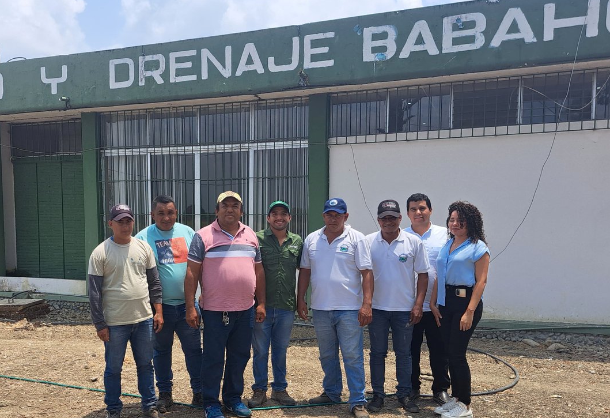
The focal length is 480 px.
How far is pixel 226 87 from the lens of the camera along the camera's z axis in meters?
6.96

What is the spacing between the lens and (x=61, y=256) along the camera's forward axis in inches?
349

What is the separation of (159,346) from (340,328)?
1437mm

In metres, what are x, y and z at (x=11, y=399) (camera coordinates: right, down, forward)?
(-2.55, 1.66, 4.28)

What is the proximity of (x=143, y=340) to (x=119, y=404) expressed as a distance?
0.53 m

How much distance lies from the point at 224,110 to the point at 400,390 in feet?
16.8

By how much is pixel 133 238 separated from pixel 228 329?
1.00 metres

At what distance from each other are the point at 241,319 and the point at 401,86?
4.10 m

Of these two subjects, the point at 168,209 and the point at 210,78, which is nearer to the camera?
the point at 168,209

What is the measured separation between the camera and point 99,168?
8212 millimetres

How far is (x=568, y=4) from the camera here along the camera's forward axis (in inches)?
210

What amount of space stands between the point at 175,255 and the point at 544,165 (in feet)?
14.4

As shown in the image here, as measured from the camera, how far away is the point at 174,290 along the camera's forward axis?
3.78 m

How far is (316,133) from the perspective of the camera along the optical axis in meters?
6.80

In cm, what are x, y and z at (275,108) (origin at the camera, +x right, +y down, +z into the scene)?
(-44, -150, 720)

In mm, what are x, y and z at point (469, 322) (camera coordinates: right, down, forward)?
(1188, 821, 3480)

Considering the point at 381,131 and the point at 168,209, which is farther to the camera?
the point at 381,131

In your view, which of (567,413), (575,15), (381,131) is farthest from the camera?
(381,131)

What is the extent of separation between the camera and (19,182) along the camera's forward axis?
9.10m

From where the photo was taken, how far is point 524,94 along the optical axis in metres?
5.90

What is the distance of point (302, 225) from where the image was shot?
7043 millimetres

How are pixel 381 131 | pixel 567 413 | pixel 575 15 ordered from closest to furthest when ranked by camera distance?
pixel 567 413, pixel 575 15, pixel 381 131

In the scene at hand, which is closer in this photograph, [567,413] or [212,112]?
[567,413]
